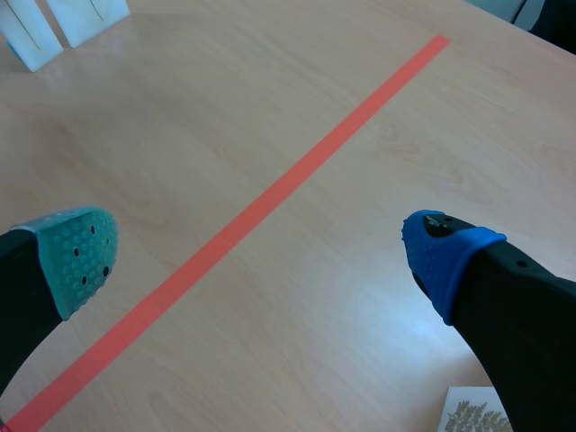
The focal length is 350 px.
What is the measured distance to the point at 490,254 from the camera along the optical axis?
7.8 cm

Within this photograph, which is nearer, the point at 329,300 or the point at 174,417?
the point at 174,417

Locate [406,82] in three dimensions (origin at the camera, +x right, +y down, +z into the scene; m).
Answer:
(0.136, -0.159, 0.422)

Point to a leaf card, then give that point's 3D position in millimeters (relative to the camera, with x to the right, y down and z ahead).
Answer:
(472,413), at (133, 149, 259)

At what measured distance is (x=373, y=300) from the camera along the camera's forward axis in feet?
0.993

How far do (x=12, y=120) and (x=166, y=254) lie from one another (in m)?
0.238

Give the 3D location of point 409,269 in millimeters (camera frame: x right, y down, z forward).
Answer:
(104, 50, 317)

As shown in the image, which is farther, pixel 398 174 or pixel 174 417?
pixel 398 174

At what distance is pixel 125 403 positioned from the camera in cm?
25.8

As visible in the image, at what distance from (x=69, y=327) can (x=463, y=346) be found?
1.051 ft

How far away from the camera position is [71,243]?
92mm

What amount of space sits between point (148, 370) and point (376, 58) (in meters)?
0.419

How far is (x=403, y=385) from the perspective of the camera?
27.4cm

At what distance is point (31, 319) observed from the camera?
0.271 ft

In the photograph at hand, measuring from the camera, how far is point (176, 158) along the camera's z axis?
358 mm

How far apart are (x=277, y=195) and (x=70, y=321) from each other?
20.5 centimetres

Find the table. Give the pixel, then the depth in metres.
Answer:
(162, 126), 0.375 metres

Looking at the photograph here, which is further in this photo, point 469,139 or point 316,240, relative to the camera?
point 469,139

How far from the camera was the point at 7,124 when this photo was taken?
0.367 m
